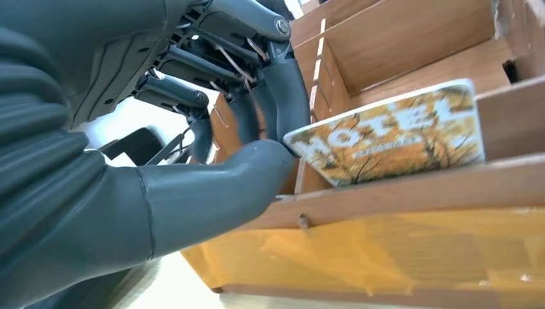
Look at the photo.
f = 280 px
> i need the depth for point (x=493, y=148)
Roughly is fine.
11 centimetres
